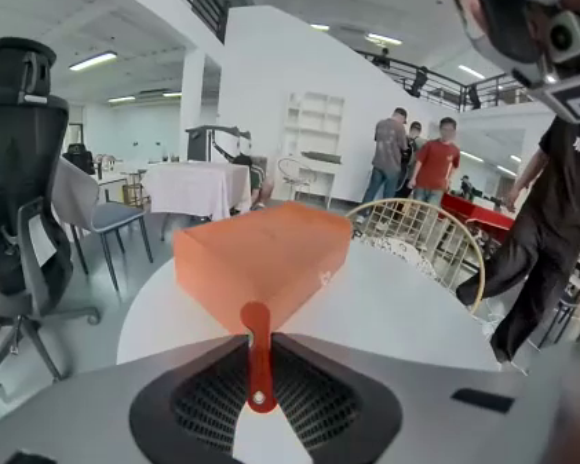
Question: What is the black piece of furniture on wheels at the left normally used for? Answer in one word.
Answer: Sitting

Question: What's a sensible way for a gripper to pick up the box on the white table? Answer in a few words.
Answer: Grip opposite sides gently

Question: Tell me the distance from the viewpoint to the orange box near (262, 262). (Unit: millimeters) Number only.
Answer: 199

Question: Tell me how far into the scene the point near (258, 357) sits, measured from the camera. (Unit: millimeters) Number only.
Answer: 99

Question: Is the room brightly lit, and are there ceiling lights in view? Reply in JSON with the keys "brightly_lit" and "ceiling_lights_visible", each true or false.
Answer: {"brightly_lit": true, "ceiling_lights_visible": true}

Question: What's the z-distance of the point at (280, 366) from the camera? (Unit: millimeters) Number only.
Answer: 94

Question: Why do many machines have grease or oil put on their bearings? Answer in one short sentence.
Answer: It reduces friction and wear between the moving parts.

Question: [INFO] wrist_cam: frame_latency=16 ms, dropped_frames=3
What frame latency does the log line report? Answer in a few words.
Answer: 16 ms

Question: How much distance separates the camera from the point at (134, 226)? (Unit: millimeters) Number only.
Answer: 1605

